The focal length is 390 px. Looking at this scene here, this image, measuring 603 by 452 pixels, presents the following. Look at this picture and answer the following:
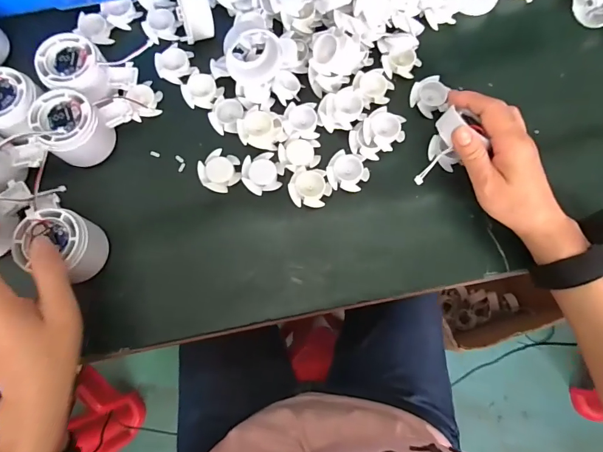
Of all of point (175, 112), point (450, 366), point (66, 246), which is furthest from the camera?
point (450, 366)

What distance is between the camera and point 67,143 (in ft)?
1.123

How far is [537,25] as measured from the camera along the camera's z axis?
1.478ft

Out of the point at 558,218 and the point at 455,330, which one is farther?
the point at 455,330

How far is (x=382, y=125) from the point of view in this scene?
37.7 centimetres

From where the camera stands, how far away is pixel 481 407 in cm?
102.2

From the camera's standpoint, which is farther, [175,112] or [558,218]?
[175,112]

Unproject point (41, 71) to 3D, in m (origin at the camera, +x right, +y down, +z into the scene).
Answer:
(-0.238, -0.142, 0.353)

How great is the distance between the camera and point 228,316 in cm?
35.2

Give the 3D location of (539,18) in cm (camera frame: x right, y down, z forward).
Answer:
(27.6, -24.1, 44.7)

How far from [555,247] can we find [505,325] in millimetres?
800

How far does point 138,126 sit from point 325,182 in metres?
0.208

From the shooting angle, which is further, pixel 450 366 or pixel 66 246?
pixel 450 366

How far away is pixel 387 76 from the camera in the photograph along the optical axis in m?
0.407

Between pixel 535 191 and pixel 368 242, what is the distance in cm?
14.7

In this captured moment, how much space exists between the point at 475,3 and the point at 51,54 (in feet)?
1.418

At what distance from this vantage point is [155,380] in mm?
991

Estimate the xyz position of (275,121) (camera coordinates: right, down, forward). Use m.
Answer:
(-0.026, -0.103, 0.378)

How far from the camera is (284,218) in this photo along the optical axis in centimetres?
37.1

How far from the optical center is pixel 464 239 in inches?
14.51

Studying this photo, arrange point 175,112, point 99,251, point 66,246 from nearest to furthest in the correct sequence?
point 66,246 < point 99,251 < point 175,112

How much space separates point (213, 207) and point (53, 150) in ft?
0.484

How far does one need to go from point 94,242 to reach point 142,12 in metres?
0.267
